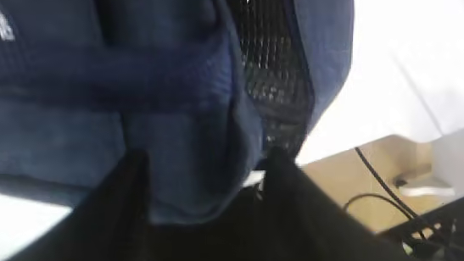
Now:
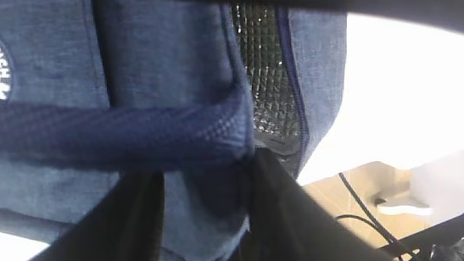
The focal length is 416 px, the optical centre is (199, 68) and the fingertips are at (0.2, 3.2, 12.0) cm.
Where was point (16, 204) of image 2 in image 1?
[32, 170]
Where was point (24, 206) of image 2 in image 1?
[39, 171]
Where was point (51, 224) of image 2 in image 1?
[63, 187]
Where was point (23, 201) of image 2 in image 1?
[38, 166]
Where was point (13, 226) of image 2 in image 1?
[29, 193]
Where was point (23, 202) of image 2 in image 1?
[38, 167]
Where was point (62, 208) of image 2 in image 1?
[73, 171]
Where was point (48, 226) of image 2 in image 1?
[60, 190]
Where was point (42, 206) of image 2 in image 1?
[56, 170]
